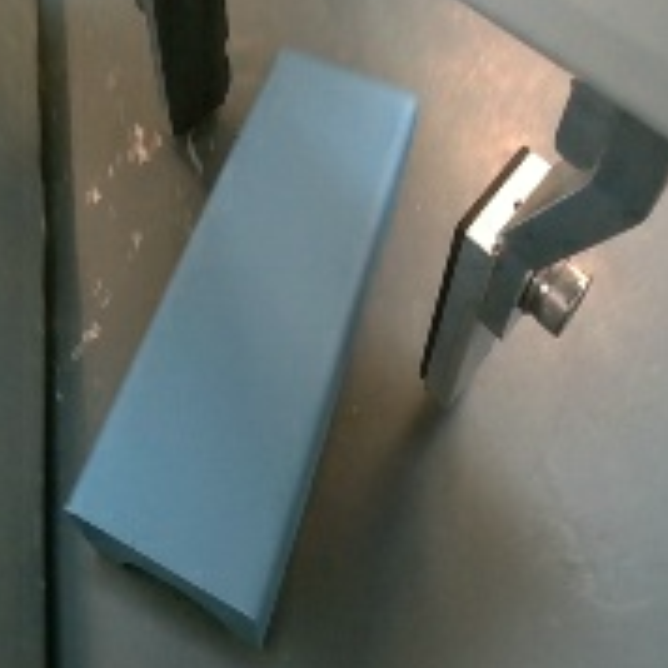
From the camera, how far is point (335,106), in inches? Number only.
5.6

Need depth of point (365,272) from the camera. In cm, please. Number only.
12.6

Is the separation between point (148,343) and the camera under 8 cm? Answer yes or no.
no

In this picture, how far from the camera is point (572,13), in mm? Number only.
65

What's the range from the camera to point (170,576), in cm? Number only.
9.9

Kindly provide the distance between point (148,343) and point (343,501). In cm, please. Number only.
4.9

